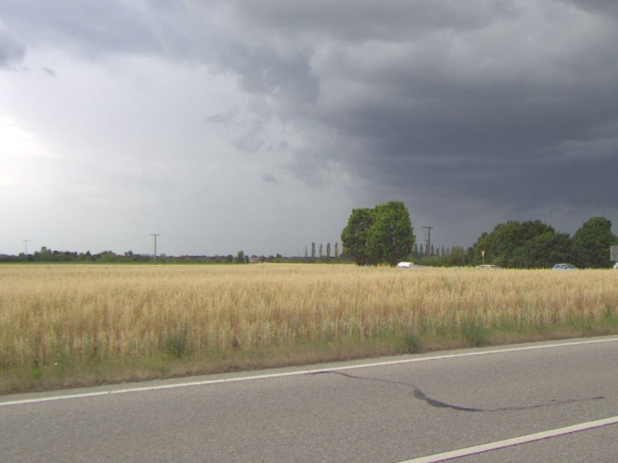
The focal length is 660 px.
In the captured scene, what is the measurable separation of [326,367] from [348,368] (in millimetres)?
279

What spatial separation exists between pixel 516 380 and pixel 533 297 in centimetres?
704

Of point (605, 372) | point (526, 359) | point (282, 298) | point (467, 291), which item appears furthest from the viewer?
point (467, 291)

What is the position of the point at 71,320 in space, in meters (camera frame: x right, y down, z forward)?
(-3.31, 1.19, 9.19)

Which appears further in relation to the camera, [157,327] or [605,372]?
[157,327]

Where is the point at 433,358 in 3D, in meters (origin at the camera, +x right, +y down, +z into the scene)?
(1.70, 1.67, 8.90)

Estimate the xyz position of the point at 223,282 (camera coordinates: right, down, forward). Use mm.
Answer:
(-1473, 846, 11401)

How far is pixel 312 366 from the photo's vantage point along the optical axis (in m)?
8.23

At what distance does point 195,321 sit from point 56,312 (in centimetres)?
204

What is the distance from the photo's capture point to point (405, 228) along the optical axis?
73.7 metres

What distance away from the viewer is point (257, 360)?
8591 millimetres

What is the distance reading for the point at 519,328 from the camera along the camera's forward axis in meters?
11.4

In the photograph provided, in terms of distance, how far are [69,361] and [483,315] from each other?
744cm

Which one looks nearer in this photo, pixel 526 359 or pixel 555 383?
pixel 555 383

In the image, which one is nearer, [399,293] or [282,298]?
[282,298]

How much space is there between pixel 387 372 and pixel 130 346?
359 centimetres

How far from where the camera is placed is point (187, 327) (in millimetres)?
9364

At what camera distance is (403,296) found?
12.3 metres

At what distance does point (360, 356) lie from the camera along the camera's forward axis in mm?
9007

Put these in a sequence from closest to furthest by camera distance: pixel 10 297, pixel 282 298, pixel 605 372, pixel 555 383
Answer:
pixel 555 383 < pixel 605 372 < pixel 10 297 < pixel 282 298

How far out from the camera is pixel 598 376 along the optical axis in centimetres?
751

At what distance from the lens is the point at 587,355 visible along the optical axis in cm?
918

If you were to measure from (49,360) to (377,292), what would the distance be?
6211mm
